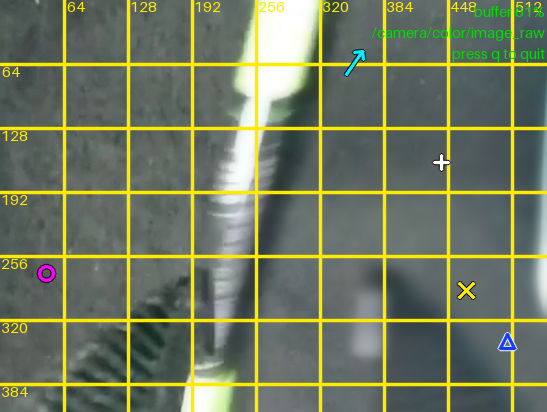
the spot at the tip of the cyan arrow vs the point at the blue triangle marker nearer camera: the spot at the tip of the cyan arrow
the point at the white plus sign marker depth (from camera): 142 millimeters
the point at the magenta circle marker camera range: 161 millimeters
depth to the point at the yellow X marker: 156 millimeters
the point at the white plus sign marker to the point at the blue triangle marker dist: 54 millimeters
